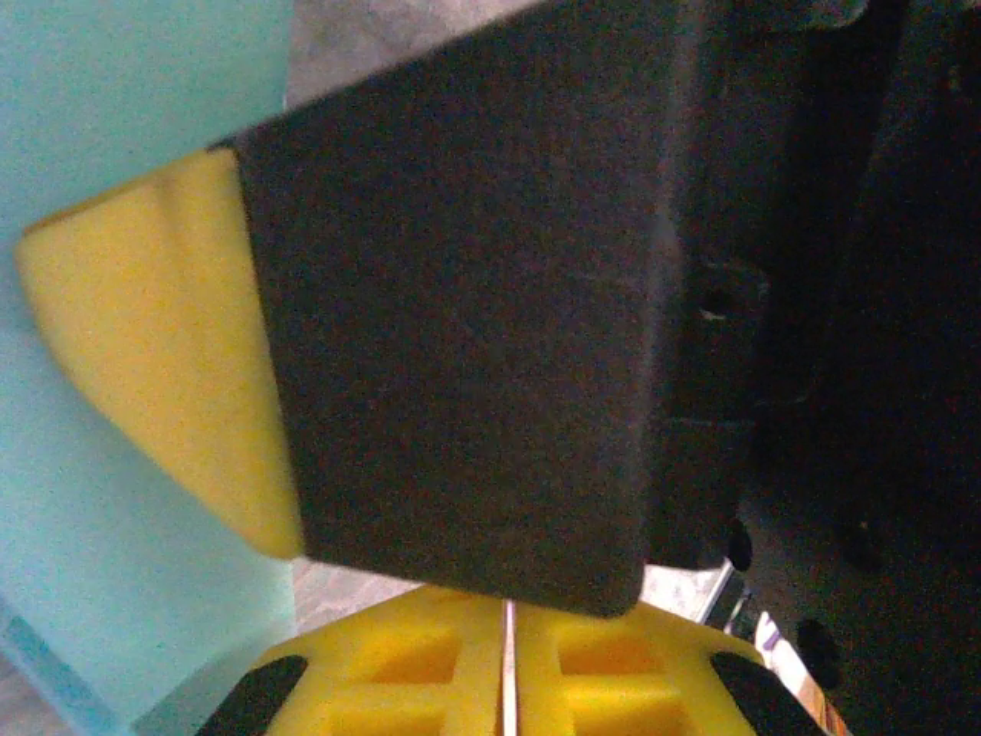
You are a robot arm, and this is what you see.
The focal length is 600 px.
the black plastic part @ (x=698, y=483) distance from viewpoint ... 6.2 cm.
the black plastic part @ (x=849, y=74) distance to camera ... 4.9 cm.
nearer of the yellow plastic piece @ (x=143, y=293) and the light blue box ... The yellow plastic piece.
